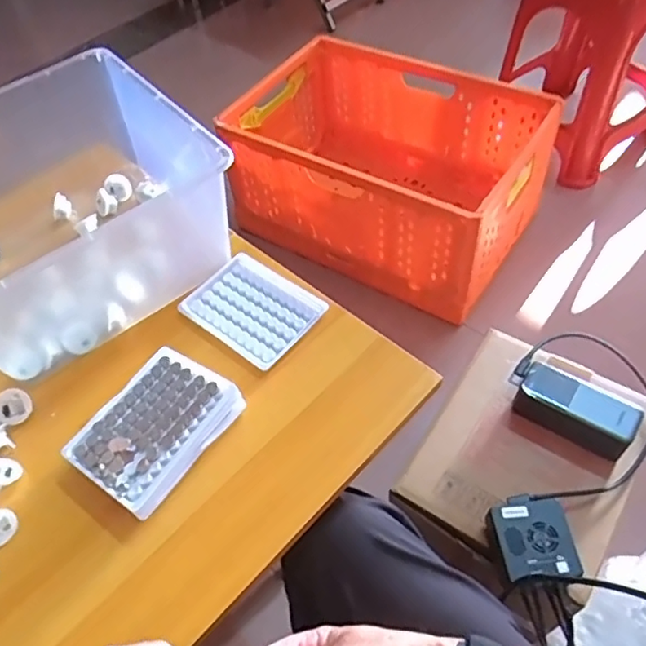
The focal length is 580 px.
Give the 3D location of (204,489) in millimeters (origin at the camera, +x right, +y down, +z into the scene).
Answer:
(-104, 147, 507)

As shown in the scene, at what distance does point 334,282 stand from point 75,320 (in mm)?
701

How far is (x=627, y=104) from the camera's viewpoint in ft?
5.060

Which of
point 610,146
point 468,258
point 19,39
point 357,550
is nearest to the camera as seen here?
point 357,550

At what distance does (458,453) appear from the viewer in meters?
0.687

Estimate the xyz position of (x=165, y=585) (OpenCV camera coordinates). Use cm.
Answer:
(-12.9, 21.6, 47.3)

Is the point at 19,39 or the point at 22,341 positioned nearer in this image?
the point at 22,341

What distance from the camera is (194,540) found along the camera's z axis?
48.8cm

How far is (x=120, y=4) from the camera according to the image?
7.389 feet

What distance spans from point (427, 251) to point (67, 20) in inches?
78.35

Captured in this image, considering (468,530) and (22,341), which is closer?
(22,341)

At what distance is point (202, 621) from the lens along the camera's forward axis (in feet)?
1.557

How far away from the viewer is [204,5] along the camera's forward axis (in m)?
2.007

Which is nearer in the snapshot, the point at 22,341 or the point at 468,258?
the point at 22,341

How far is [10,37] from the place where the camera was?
222.0 centimetres

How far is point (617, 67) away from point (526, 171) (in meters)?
0.397

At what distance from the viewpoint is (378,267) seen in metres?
1.144

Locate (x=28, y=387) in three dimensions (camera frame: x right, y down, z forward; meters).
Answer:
(-0.285, 0.063, 0.558)

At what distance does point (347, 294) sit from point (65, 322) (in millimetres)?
718

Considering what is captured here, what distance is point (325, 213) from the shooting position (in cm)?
111.9

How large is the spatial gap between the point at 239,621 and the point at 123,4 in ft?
7.476

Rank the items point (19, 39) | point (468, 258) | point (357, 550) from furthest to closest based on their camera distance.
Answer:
point (19, 39) → point (468, 258) → point (357, 550)

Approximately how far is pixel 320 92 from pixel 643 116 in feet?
2.278
